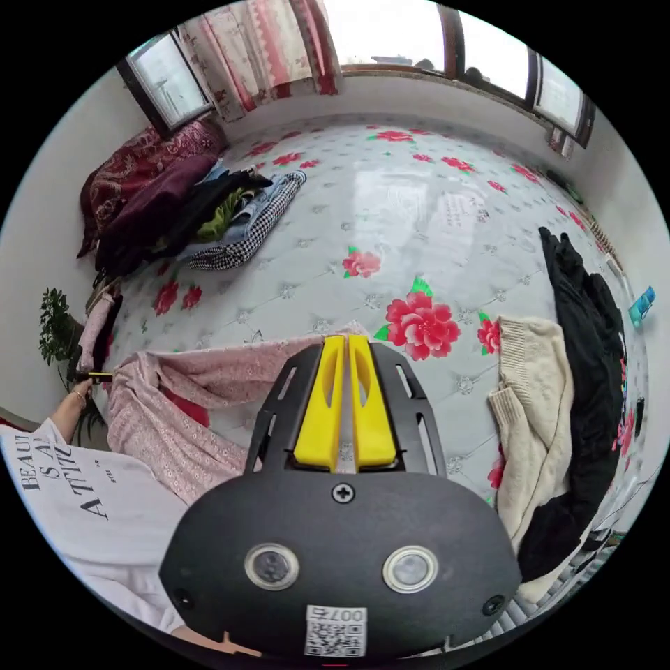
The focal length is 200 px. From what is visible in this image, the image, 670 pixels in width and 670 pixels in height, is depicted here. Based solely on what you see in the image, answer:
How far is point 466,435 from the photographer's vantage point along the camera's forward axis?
0.263 m

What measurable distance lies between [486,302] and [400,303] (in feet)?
0.604

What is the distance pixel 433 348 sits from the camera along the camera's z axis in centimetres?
31.5

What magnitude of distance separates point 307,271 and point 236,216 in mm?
195

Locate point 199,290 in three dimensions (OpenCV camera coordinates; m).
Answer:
(-0.372, -0.139, 0.444)

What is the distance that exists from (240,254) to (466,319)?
1.626ft

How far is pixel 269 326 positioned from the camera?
373mm

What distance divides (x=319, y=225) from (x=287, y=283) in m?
0.178

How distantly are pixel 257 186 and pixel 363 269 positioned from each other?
12.06 inches

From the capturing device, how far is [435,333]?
1.058 ft

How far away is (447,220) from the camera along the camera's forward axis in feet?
1.297

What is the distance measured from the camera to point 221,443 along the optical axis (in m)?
0.308

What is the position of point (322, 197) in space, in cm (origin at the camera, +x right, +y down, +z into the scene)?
(-4.4, -41.2, 47.3)

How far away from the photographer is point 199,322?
0.412m

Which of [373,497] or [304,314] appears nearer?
[373,497]

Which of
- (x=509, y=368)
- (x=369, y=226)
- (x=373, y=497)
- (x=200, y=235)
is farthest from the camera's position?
(x=369, y=226)

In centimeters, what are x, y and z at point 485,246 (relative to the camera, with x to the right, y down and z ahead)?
(35.9, -23.1, 36.1)

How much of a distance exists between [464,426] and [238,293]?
530 millimetres

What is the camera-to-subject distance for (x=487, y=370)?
0.288 m

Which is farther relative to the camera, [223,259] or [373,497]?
[223,259]

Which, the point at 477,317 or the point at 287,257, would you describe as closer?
the point at 477,317

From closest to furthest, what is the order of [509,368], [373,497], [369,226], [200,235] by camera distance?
[373,497] < [509,368] < [200,235] < [369,226]

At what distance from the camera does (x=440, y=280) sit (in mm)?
351
